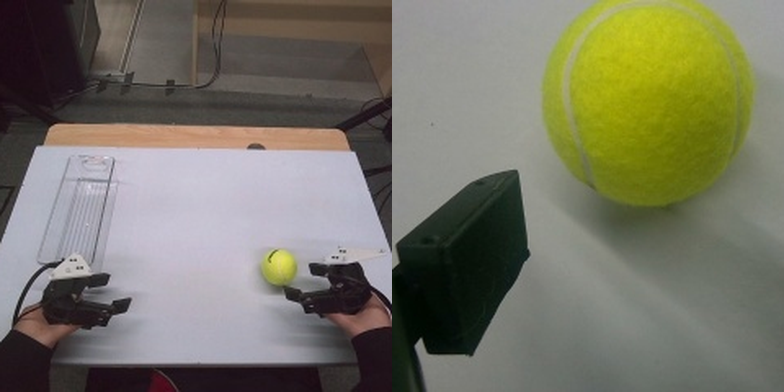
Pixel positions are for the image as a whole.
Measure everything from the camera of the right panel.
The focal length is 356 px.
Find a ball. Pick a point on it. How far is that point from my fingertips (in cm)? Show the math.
Where the fingertips would meet: at (669, 216), depth ~ 11.2 cm
Ball: at (647, 100), depth ~ 8.3 cm
Ahead = object depth - fingertip depth = 8.3 - 11.2 = -2.9 cm
Right of the fingertips ~ -0.7 cm
Down from the fingertips ~ -2.9 cm
Straight-line distance = sqrt(ahead**2 + right**2 + down**2) = sqrt((-2.9)**2 + (-0.7)**2 + (-2.9)**2) = 4.2 cm
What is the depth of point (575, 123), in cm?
9.1
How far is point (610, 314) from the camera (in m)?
0.121
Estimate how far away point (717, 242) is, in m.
0.125
